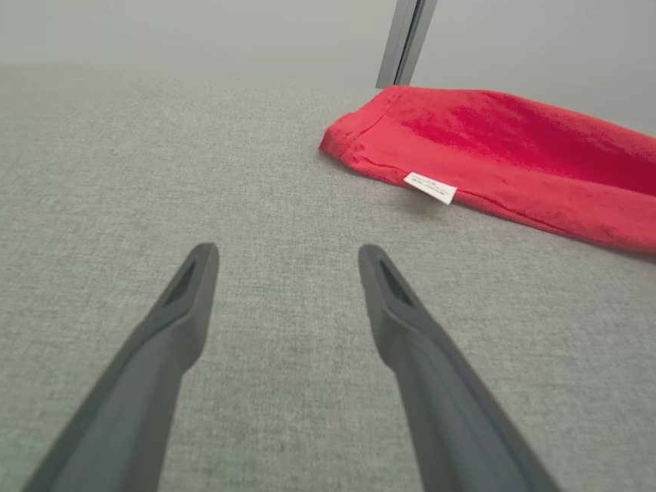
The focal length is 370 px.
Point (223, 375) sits 13.4cm from the camera.
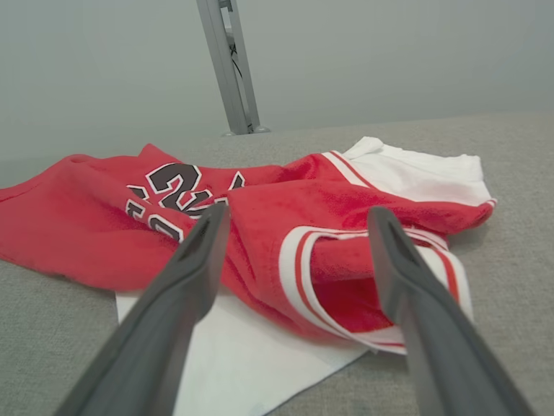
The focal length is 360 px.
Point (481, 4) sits 55.1cm from the camera.
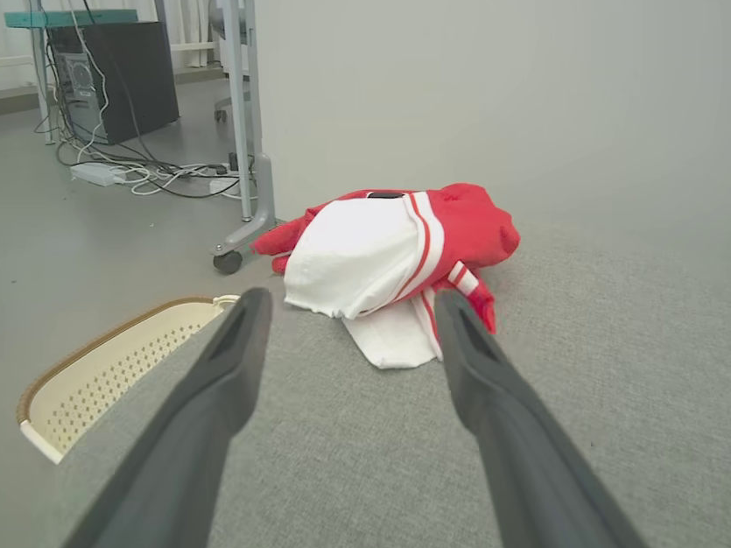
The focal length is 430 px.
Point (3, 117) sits 211.2cm from the camera.
